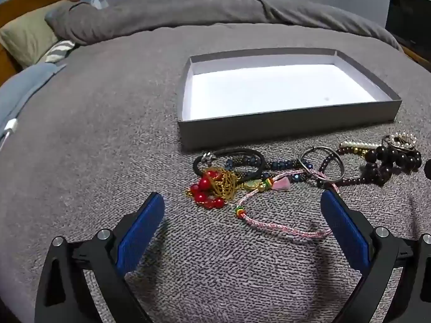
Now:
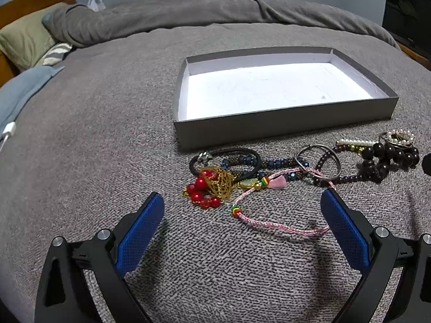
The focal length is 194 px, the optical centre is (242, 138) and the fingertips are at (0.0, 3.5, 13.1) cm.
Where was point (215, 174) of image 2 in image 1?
[219, 175]
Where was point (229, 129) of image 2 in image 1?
[232, 130]
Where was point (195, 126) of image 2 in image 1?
[199, 126]
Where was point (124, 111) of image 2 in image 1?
[127, 109]
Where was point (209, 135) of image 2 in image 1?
[213, 135]
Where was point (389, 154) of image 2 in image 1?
[392, 157]
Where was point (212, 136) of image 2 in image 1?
[216, 136]
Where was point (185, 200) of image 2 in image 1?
[189, 200]
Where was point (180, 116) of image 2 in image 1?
[184, 116]
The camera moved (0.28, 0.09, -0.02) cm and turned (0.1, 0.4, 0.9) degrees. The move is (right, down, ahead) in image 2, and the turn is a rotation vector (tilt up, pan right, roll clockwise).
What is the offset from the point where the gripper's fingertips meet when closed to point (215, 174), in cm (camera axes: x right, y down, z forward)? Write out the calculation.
In image 1: (219, 175)
Lens distortion: small
Without the rotation = (219, 175) rotated by (-0.1, -0.4, -0.9) degrees = (218, 176)
Parallax in x = 218 - 215 = 3 px, too small to triangulate
Depth by eye ≈ 15.0 cm
Right of the camera = (x - centre x) · depth / focal length = (215 - 242) · 15.0 / 194 = -2.1 cm
Down from the camera = (y - centre y) · depth / focal length = (174 - 138) · 15.0 / 194 = 2.8 cm
Offset = (right, down, depth) - fingertips = (-2.1, 2.8, 15.0) - (0.0, 3.5, 13.1) = (-2.1, -0.7, 1.9) cm
Between the fingers? no
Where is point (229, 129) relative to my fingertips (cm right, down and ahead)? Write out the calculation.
In image 1: (232, 130)
Lens distortion: small
Without the rotation = (232, 130) rotated by (-0.1, -0.4, -0.9) degrees = (231, 131)
Parallax in x = 231 - 229 = 2 px, too small to triangulate
Depth by eye ≈ 18.0 cm
Right of the camera = (x - centre x) · depth / focal length = (229 - 242) · 18.0 / 194 = -1.2 cm
Down from the camera = (y - centre y) · depth / focal length = (129 - 138) · 18.0 / 194 = -0.8 cm
Offset = (right, down, depth) - fingertips = (-1.2, -0.8, 18.0) - (0.0, 3.5, 13.1) = (-1.2, -4.3, 4.9) cm
Between the fingers? no
